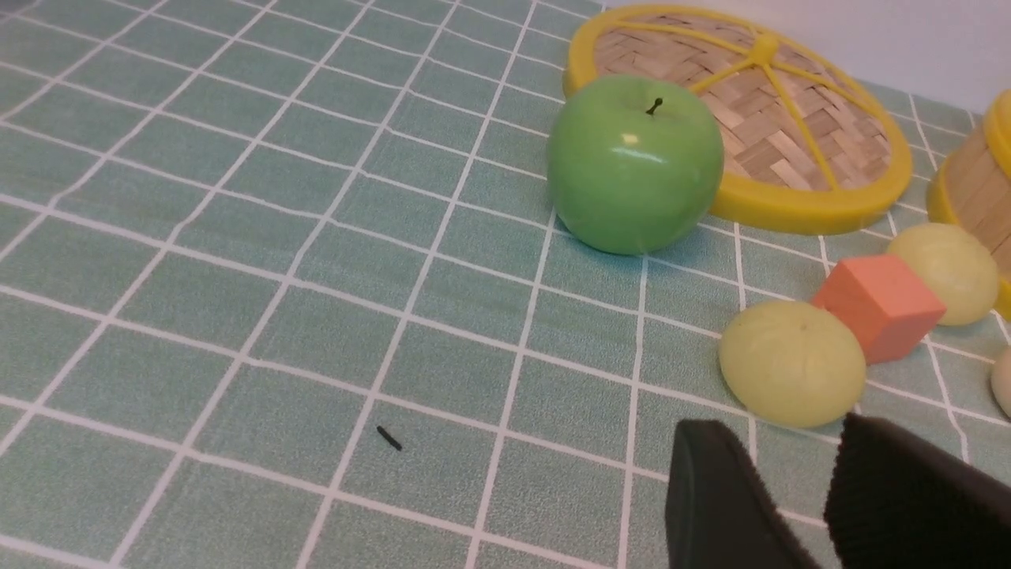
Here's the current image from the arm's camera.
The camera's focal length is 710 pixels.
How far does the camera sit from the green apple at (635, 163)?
0.290m
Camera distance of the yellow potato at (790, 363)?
0.270m
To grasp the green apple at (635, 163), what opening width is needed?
0.075m
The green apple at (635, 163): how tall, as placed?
0.069m
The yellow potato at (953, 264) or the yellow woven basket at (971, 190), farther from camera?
the yellow woven basket
